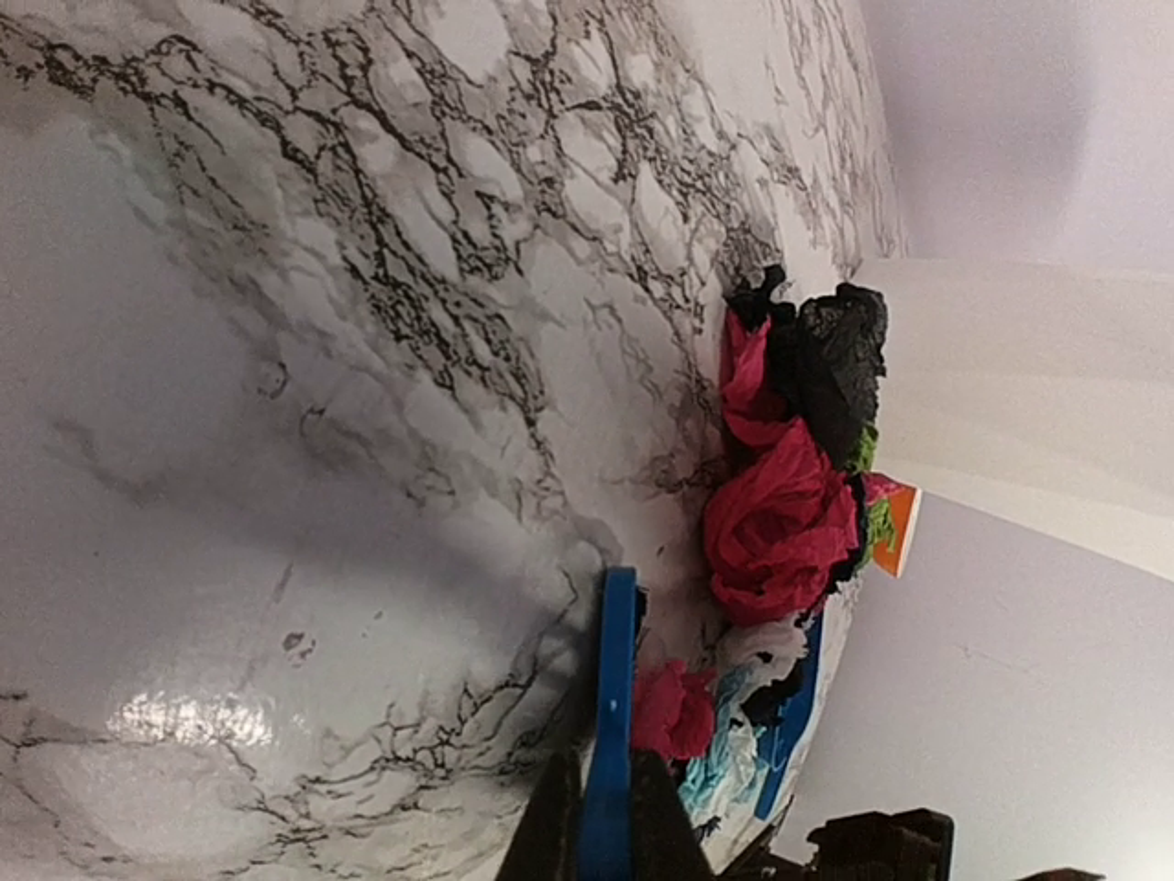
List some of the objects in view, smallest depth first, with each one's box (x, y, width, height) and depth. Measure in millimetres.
- red plastic bag: [631, 659, 84, 101]; 226 mm
- red plastic bag: [721, 312, 66, 141]; 248 mm
- red plastic bag: [704, 418, 154, 208]; 254 mm
- orange box: [873, 485, 50, 93]; 569 mm

